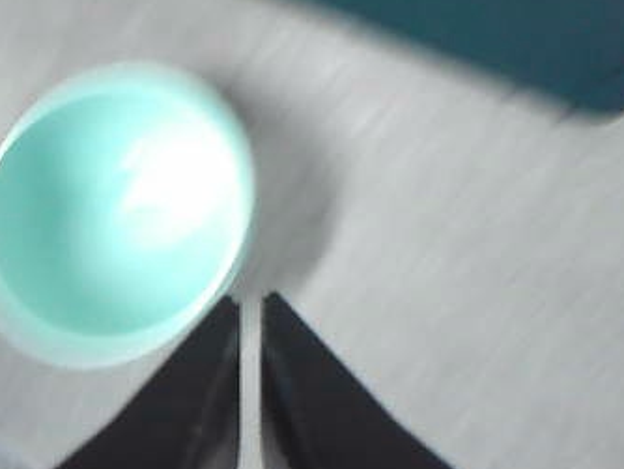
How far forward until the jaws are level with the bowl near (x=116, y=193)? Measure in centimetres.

25.9 centimeters

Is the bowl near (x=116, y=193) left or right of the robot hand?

Left

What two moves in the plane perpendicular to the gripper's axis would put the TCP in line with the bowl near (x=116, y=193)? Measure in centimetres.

Left: 6.2 centimeters, down: 10.6 centimeters

